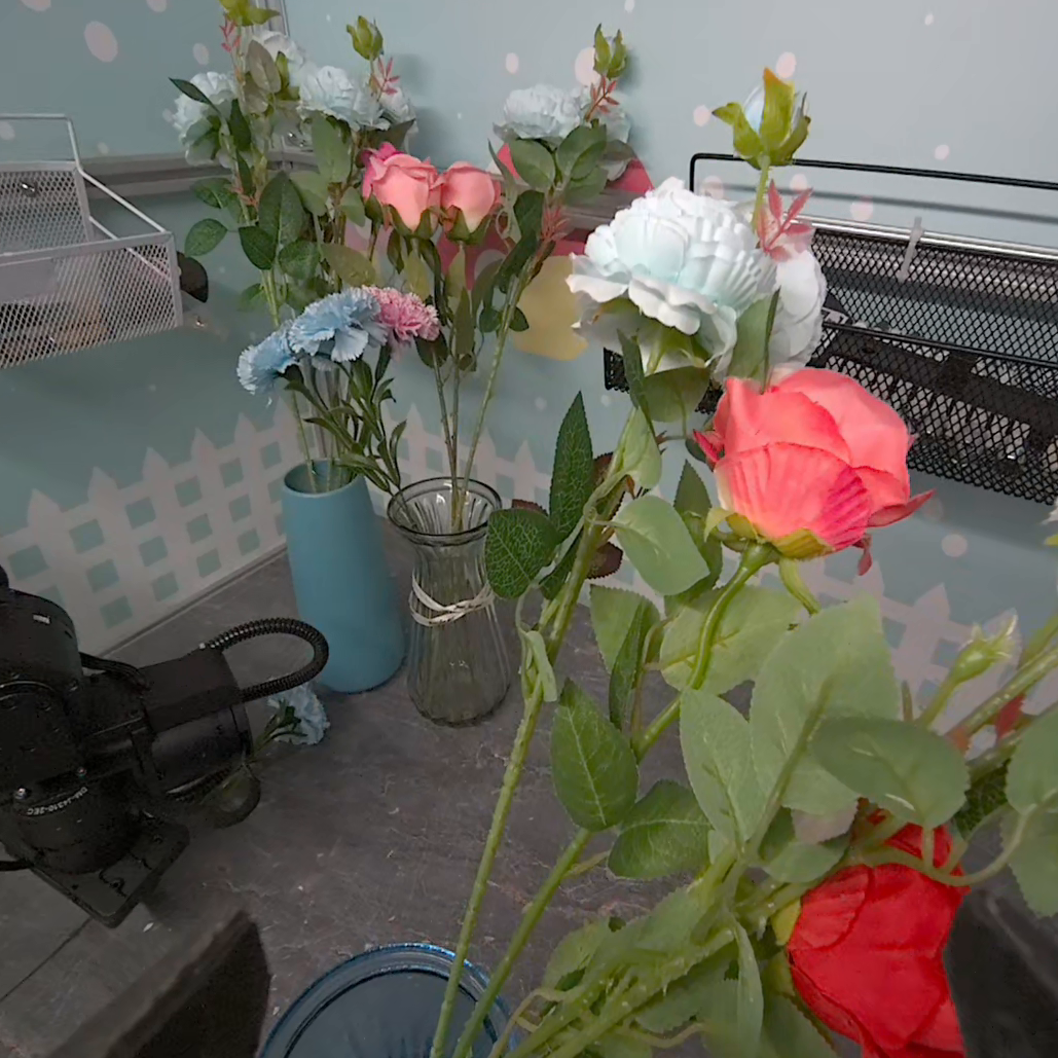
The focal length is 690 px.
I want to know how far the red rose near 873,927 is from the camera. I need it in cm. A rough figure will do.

18 centimetres

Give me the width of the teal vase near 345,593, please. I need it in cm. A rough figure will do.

9 centimetres

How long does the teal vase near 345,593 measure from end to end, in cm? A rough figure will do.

22 centimetres

